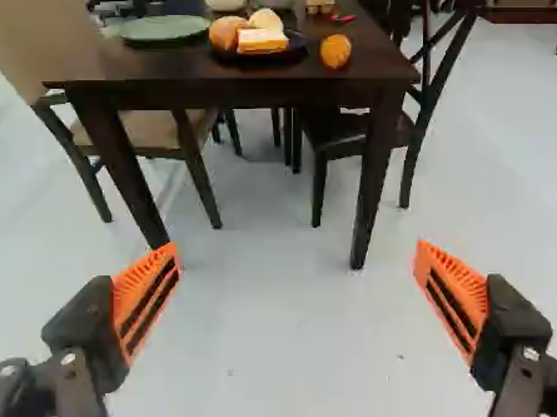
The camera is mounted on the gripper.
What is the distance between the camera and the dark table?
The dark table is at a depth of 65.4 cm.
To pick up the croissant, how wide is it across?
A grasp on the croissant requires a jaw opening of about 6.9 cm.
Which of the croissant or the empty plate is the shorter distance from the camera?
Looking at the croissant and the empty plate, the camera sits closer to the croissant.
